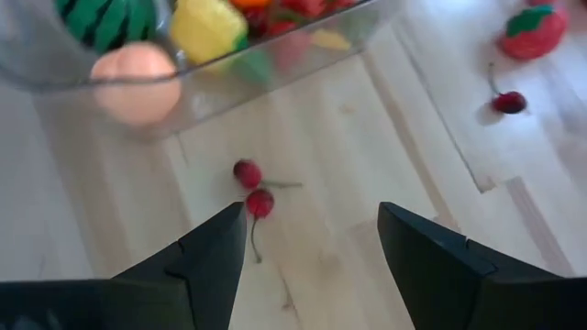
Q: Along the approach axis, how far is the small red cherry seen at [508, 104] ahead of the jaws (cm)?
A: roughly 15.9 cm
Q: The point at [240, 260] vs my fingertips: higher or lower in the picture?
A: lower
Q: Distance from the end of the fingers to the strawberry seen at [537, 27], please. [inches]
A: roughly 10.7 in
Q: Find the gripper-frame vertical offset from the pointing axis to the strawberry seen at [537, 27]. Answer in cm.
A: up by 7.5 cm
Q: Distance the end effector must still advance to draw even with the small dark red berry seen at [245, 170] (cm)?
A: roughly 9.8 cm
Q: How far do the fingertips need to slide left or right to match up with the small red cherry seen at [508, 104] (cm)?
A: right by 17.5 cm
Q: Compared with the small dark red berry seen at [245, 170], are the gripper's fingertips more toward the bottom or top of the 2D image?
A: bottom
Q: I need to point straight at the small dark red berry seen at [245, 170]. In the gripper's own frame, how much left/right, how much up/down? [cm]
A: left by 4.3 cm, then down by 2.2 cm
